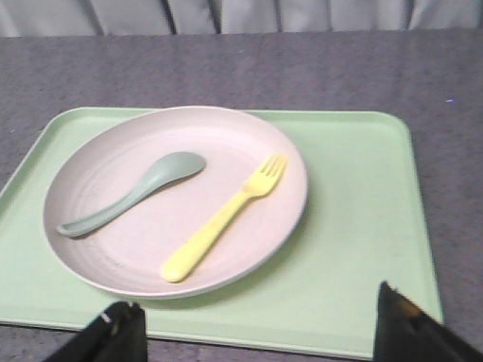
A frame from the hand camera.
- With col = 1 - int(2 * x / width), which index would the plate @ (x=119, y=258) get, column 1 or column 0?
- column 1
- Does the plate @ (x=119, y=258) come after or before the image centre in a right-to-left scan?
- after
